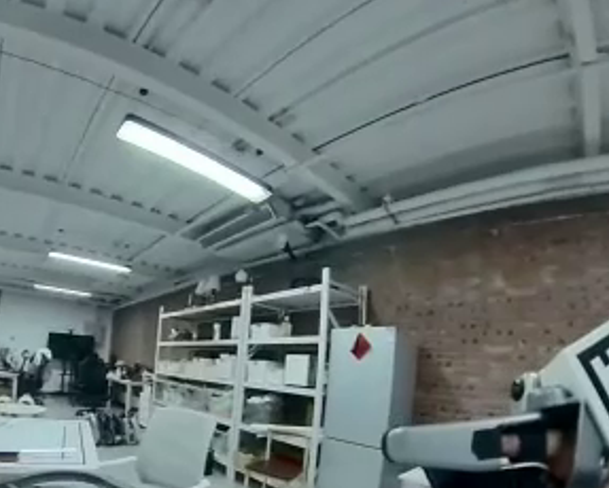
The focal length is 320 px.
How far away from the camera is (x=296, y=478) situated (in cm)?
185.9

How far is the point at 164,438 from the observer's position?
4.458 feet

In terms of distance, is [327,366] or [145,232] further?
[145,232]

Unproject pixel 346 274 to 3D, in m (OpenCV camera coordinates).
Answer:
(0.437, 0.305, 3.378)

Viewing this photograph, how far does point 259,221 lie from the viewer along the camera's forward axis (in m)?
3.339

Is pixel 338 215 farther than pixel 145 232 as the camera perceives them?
No

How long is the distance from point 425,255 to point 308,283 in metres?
1.062

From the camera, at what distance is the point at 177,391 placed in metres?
3.517

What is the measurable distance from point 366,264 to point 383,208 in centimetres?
67.0

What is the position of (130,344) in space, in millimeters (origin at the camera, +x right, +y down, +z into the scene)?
(-3055, 1664, 4880)

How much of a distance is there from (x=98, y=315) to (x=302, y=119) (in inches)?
185.55

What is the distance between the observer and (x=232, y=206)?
3544 millimetres

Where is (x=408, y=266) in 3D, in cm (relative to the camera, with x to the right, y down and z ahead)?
(94.2, 17.4, 299.3)

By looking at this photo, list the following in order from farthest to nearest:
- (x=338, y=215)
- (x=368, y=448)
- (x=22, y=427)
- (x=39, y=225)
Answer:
(x=39, y=225) → (x=338, y=215) → (x=368, y=448) → (x=22, y=427)

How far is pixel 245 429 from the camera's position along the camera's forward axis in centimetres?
262.0

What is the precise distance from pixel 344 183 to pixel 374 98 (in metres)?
0.922

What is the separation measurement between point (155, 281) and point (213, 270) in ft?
3.756

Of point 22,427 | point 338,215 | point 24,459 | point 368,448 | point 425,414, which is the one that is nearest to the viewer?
point 24,459

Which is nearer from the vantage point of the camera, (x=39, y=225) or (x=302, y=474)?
(x=302, y=474)

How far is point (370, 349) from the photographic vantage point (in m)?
2.253

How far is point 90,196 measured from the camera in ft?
10.064

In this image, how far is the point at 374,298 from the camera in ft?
10.142

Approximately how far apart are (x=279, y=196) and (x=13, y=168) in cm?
269.3
